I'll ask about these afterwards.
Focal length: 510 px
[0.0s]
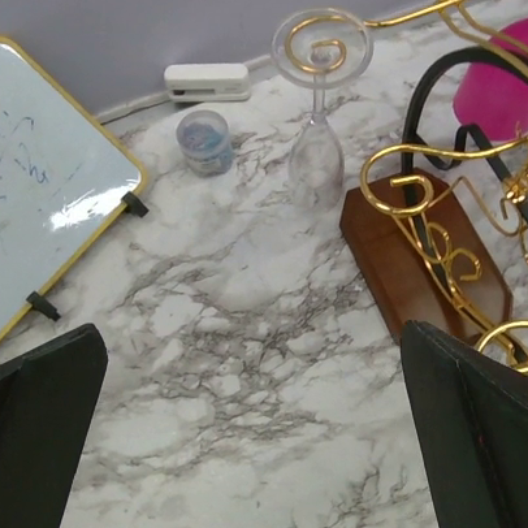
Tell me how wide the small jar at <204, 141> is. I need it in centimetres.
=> 5.6 cm.
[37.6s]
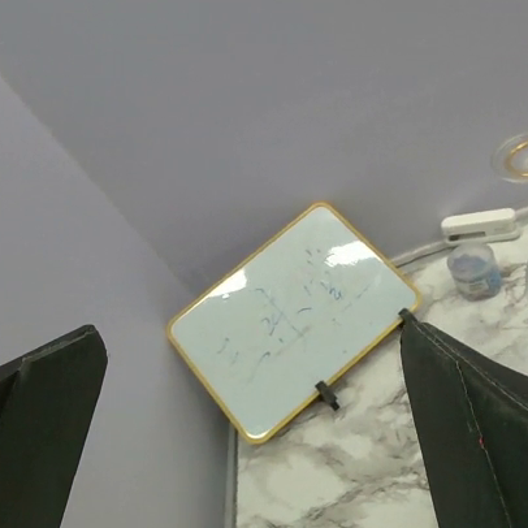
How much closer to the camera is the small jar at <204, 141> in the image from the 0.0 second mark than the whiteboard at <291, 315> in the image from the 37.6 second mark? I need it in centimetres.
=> 12.3 cm.
